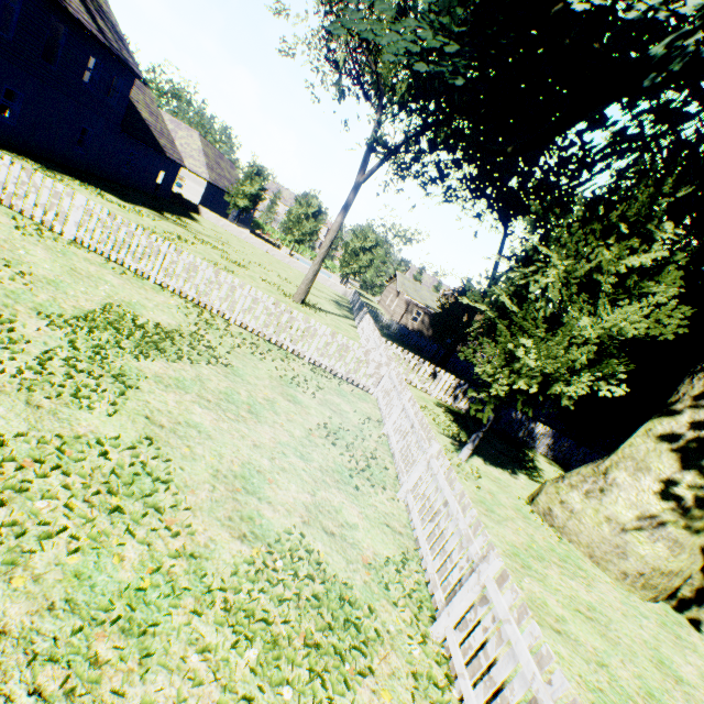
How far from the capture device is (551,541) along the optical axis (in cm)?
840

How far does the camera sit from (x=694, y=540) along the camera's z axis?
26.0 ft

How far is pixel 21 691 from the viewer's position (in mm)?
2205

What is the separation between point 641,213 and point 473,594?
28.0 ft

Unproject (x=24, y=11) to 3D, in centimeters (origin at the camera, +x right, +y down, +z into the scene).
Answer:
(-1421, -1479, 1529)

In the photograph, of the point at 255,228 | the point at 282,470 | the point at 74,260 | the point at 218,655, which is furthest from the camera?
the point at 255,228

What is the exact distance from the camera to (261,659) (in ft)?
9.99

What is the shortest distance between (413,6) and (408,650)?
18.6 metres

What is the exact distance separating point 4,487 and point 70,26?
2486 cm

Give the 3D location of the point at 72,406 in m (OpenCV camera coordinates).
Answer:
(-3.58, 0.70, 4.50)

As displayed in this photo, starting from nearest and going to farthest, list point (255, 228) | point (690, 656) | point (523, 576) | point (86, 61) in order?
point (523, 576)
point (690, 656)
point (86, 61)
point (255, 228)

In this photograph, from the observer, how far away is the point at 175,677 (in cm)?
265

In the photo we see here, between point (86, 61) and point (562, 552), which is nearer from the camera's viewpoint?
point (562, 552)

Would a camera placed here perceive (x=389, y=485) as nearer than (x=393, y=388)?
Yes

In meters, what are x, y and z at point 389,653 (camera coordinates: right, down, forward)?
(0.40, 3.18, 3.71)

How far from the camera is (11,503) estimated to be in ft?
10.3

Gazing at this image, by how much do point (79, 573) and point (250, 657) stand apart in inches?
62.7

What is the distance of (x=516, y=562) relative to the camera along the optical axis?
6699 millimetres

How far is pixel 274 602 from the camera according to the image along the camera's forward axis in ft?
11.6

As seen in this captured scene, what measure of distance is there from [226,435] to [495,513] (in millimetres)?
6440

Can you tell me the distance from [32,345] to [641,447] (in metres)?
12.7

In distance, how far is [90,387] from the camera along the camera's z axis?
4.96 meters

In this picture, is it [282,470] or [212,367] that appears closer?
[282,470]
